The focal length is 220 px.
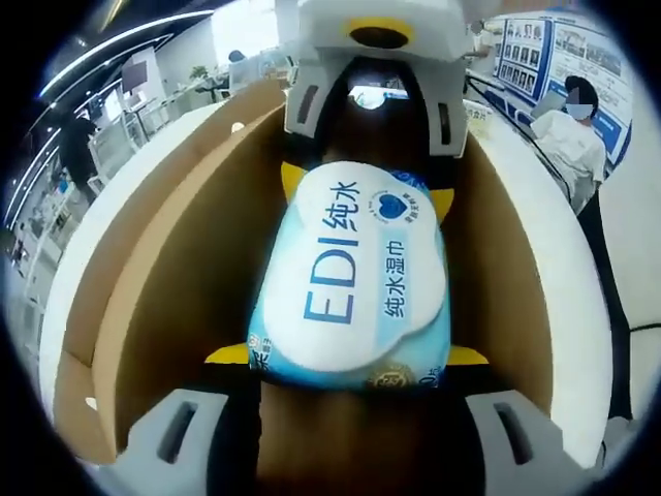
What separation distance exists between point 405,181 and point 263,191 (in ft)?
0.32

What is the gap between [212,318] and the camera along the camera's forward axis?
0.10 meters

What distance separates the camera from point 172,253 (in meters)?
0.07

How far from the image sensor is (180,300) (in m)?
0.08

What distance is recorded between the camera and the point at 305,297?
0.09 m

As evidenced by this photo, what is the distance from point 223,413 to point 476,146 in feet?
0.61

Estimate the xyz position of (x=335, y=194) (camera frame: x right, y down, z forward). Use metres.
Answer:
(-0.004, -0.029, 0.108)

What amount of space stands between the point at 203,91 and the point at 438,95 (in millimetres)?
3734

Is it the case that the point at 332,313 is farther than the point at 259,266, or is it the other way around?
the point at 259,266

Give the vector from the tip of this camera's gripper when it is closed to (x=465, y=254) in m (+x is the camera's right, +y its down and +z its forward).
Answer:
(0.083, -0.048, 0.004)

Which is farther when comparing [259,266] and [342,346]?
[259,266]

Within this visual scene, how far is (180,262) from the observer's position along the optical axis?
0.08m

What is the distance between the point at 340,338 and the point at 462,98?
140mm

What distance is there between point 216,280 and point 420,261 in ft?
0.34

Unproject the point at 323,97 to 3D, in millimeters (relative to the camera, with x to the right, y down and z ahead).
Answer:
(-12, -93, 108)

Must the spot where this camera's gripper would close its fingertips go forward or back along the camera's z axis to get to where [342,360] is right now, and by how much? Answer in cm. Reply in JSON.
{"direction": "back", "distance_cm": 4.9}

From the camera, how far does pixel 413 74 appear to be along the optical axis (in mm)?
88

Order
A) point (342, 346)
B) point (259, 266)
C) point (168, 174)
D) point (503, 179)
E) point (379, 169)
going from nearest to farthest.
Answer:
1. point (342, 346)
2. point (379, 169)
3. point (259, 266)
4. point (168, 174)
5. point (503, 179)

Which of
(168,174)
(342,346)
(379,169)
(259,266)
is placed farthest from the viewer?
(168,174)

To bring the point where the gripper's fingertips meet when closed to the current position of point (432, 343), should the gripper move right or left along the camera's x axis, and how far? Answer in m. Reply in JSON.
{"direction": "right", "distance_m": 0.040}

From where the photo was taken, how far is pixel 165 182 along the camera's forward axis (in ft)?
0.58

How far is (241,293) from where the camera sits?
5.00 inches

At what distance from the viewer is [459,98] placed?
0.292 ft

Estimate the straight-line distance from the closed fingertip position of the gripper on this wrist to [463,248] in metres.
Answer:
0.10

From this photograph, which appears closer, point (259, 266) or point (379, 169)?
point (379, 169)

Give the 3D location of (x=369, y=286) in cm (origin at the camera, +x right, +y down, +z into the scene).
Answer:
(1.1, 1.4, 8.7)

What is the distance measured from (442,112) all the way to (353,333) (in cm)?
12.4
